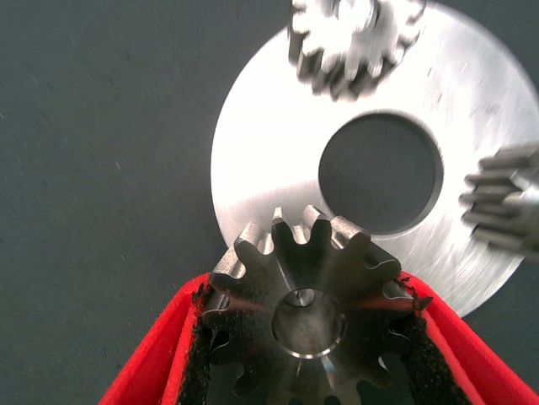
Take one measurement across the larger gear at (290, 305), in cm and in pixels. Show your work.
True size ≈ 4.8 cm
Edge pixels: (207, 305), (413, 305)
Apparent size = 413 - 207 = 206 px
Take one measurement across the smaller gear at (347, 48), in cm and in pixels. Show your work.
True size ≈ 3.9 cm
Edge pixels: (290, 48), (406, 48)
Apparent size = 406 - 290 = 116 px
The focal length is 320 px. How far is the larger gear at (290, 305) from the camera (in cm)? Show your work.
Depth = focal length · true size / apparent size = 320 · 4.8 / 206 = 7.5 cm
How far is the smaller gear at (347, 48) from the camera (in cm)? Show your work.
Depth = focal length · true size / apparent size = 320 · 3.9 / 116 = 10.8 cm
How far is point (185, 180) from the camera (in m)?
0.14
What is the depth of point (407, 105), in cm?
12.9
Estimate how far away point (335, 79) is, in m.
0.12
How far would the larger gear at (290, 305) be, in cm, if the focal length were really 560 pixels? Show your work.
Depth = focal length · true size / apparent size = 560 · 4.8 / 206 = 13.0 cm
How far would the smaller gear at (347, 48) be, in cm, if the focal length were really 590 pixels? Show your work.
Depth = focal length · true size / apparent size = 590 · 3.9 / 116 = 19.8 cm
